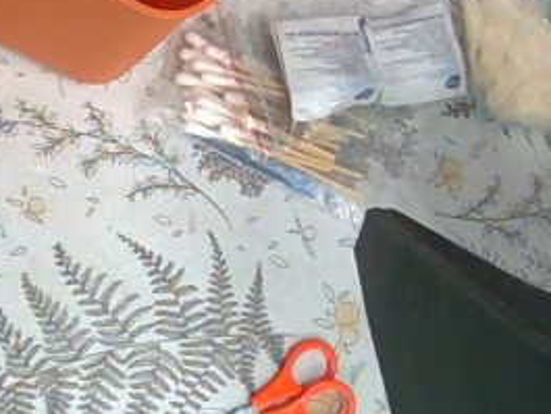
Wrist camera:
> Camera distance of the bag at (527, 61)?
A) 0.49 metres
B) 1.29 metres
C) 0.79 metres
A
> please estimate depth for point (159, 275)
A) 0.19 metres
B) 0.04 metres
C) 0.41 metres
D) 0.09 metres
C
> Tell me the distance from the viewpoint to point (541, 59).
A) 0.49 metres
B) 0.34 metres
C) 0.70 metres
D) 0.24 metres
A
